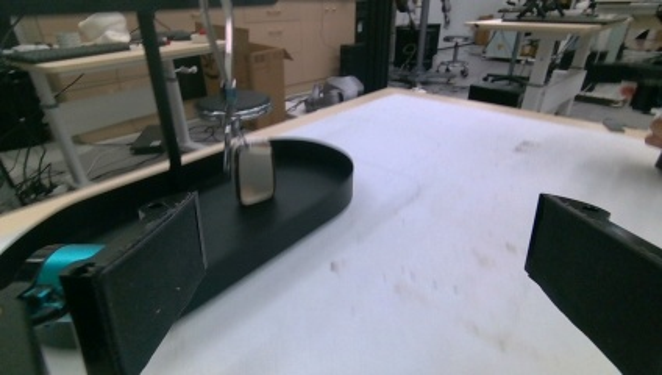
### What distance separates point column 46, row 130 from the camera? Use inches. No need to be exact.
81

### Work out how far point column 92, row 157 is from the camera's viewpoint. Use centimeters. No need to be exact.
201

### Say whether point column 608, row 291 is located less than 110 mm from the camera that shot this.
Yes

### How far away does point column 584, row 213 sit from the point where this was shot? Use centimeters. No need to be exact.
8

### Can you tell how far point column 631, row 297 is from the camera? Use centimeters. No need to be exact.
6

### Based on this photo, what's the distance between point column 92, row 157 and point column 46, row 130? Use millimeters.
363

